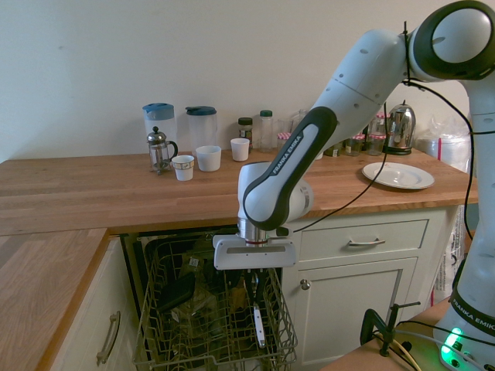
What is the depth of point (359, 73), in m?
0.535
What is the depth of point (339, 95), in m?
0.558
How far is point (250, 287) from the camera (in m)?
0.760
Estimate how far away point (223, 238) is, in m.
0.737
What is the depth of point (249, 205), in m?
0.604
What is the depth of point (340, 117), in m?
0.554
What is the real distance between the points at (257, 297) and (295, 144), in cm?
40.7
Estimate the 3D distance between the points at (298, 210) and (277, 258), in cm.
16.9
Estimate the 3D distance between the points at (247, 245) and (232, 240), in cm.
3.9
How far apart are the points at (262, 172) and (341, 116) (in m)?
0.223
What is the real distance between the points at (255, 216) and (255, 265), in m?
0.202
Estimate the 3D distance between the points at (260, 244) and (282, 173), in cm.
22.6
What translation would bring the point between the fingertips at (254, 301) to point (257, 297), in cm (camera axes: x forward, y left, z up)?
-1.2, -0.9, 1.6
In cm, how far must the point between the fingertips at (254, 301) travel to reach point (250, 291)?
3.7
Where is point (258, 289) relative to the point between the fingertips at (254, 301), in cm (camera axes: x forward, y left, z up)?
-1.4, -1.1, 3.6
